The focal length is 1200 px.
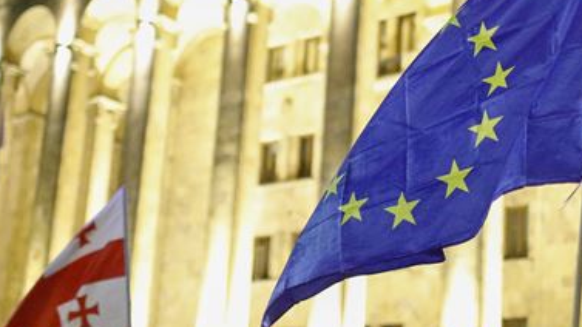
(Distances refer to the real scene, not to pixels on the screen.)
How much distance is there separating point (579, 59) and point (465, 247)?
18968mm

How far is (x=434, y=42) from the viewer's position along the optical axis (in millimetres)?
8014

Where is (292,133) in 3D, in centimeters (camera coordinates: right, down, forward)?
(5, -90, 3581)

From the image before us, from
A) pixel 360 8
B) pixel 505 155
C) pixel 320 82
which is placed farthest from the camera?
pixel 320 82

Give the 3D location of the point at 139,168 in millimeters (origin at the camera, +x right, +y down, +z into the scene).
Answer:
(-4115, 143, 32829)

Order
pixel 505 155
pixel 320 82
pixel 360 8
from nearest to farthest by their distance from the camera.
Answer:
pixel 505 155 < pixel 360 8 < pixel 320 82

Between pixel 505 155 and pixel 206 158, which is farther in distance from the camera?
pixel 206 158

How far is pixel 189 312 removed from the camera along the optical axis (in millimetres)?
36125

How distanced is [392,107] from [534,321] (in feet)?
73.0

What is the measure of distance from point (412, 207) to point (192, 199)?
99.1 ft

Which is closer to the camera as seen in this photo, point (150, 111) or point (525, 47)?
point (525, 47)

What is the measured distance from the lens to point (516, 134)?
7.23 meters

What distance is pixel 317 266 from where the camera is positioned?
293 inches

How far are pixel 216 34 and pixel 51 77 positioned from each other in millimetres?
5482

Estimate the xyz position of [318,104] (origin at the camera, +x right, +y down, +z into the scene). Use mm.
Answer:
(824, -1760, 35513)

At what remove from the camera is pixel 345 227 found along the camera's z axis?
300 inches

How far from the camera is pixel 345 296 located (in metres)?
27.2

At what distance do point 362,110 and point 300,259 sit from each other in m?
21.9

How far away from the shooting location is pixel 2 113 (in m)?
37.2

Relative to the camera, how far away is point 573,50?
712cm

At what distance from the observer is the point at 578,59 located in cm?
707

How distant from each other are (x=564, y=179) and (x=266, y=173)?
1165 inches

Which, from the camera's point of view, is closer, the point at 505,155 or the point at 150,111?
the point at 505,155
